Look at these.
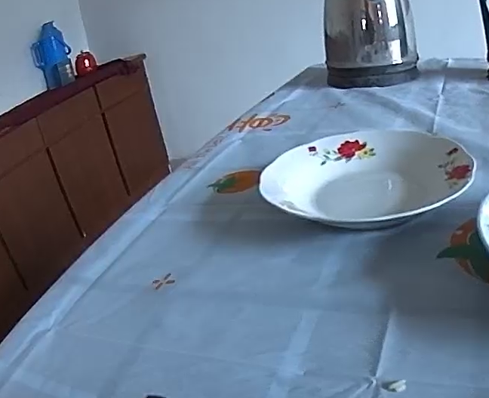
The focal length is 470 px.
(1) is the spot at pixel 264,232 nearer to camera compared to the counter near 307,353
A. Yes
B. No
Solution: B
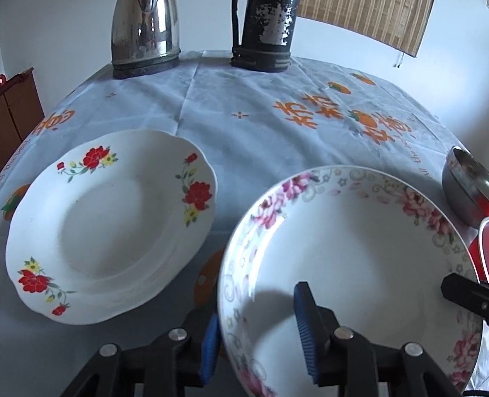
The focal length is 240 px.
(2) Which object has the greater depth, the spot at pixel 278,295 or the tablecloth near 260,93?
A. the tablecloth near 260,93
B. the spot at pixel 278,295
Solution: A
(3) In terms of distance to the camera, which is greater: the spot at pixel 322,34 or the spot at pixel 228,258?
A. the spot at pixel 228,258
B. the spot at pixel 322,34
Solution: B
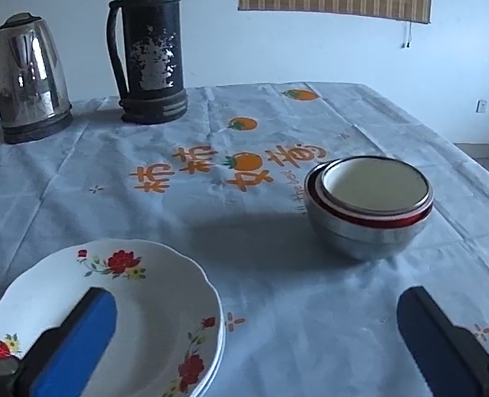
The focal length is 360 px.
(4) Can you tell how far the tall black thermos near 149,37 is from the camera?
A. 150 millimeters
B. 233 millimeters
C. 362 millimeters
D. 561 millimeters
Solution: D
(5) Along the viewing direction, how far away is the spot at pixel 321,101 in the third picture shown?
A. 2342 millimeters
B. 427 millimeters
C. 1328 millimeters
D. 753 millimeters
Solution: D
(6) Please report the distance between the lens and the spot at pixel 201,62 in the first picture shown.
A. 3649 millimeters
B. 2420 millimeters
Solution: B
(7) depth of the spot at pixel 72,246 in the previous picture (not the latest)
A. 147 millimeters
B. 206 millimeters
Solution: A
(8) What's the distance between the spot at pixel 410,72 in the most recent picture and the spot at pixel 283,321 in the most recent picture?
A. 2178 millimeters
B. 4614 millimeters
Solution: A
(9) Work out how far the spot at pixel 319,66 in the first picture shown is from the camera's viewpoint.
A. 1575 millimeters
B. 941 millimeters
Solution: B
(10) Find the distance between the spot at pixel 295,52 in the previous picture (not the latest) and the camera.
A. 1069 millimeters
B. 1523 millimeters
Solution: B
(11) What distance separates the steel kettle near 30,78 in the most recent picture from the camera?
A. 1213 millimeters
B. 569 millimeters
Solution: B
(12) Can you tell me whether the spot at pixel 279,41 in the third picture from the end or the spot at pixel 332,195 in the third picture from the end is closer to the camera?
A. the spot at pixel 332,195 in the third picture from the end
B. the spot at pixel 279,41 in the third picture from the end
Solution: A
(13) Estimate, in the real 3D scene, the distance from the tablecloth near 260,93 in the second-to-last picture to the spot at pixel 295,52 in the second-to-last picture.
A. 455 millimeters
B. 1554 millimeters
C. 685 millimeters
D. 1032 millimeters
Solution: B
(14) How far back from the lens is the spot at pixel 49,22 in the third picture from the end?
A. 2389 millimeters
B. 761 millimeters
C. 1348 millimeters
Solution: A
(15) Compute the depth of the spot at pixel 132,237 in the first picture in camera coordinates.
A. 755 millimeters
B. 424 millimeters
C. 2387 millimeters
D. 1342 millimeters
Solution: B
